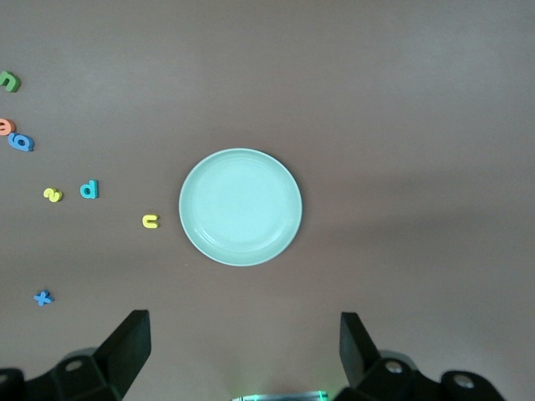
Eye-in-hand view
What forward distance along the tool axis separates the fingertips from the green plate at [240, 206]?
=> 386 millimeters
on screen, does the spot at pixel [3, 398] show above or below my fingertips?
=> below
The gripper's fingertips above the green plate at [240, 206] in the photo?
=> no
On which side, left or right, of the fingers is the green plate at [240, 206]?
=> left
